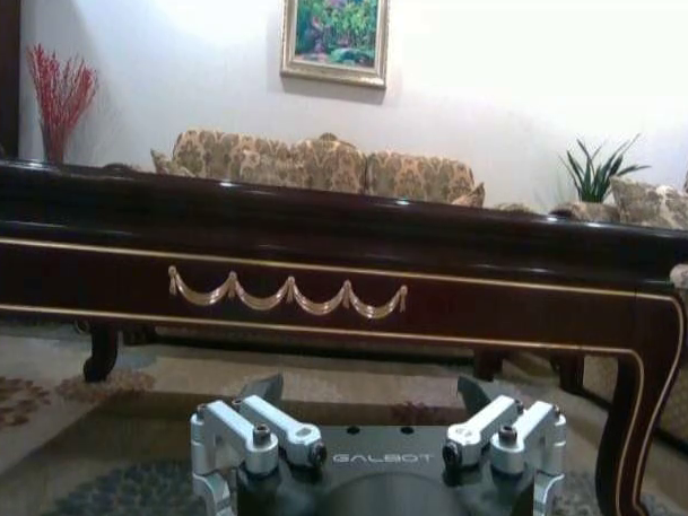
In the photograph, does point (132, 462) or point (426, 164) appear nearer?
point (132, 462)

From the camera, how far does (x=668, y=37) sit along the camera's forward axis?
9.074 ft

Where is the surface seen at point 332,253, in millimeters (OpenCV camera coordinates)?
(-20, -7, 707)

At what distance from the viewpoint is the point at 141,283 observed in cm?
69.1

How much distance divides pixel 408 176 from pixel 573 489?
1.75 m

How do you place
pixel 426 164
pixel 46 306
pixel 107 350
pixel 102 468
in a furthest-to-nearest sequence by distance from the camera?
pixel 426 164, pixel 107 350, pixel 102 468, pixel 46 306

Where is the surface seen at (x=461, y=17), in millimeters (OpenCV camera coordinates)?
(889, -1359, 2733)

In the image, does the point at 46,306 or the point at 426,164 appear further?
the point at 426,164

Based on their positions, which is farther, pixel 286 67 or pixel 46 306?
pixel 286 67

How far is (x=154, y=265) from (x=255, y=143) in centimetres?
180.9

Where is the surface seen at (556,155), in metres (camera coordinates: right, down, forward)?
(1.651, -0.599, 2.785)

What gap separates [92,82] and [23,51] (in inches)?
18.59

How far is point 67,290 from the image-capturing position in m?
0.68

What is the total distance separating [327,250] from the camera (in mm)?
707

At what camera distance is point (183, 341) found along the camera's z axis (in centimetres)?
179.5

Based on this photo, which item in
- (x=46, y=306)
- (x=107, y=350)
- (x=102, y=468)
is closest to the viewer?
(x=46, y=306)

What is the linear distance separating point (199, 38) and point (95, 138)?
894 mm

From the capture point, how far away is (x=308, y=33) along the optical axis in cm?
267.5

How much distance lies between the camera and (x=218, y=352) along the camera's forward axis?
1755 mm

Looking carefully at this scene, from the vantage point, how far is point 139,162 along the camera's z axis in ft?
8.24

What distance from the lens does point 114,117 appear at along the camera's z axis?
260.6 centimetres

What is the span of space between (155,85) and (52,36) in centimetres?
71.2

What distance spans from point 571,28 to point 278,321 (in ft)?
10.24
